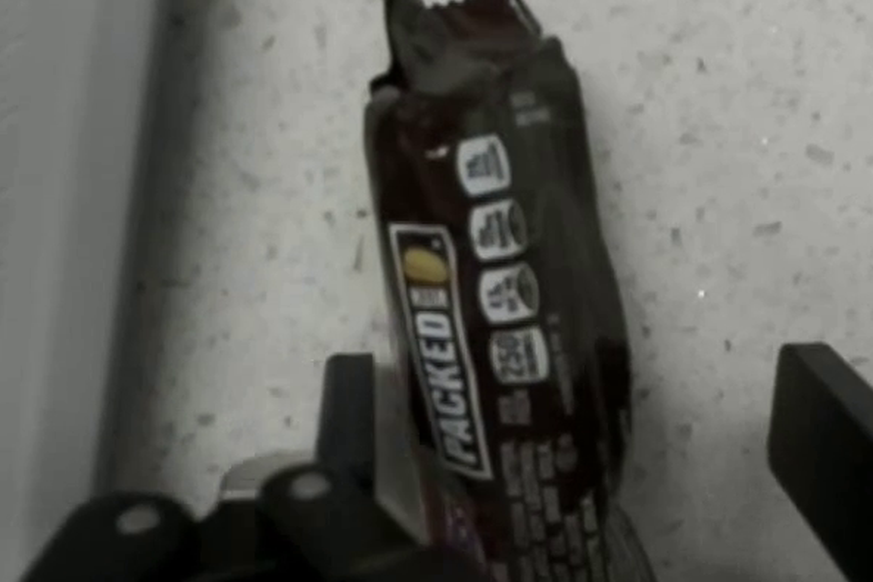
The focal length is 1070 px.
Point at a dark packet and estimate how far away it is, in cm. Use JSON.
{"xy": [499, 276], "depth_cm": 13.9}
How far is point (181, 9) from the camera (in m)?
0.160
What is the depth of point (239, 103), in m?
0.163
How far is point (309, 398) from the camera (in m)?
0.174
